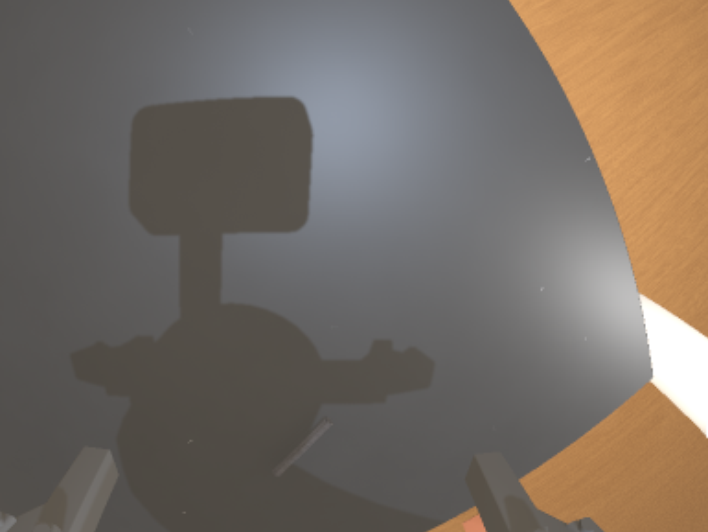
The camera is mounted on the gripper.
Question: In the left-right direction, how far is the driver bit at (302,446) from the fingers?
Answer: right: 0.5 centimetres

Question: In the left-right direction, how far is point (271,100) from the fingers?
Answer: left: 1.0 centimetres

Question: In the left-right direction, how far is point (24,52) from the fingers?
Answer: left: 14.7 centimetres

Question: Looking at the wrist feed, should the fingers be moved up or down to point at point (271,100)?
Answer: up

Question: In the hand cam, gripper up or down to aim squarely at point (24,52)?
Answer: up

